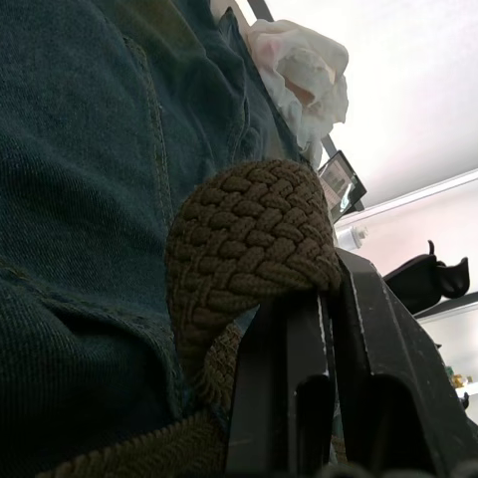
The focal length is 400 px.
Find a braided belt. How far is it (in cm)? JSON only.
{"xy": [251, 240], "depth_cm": 7.5}
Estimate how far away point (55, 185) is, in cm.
12.9
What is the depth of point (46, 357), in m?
0.10
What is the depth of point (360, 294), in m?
0.07
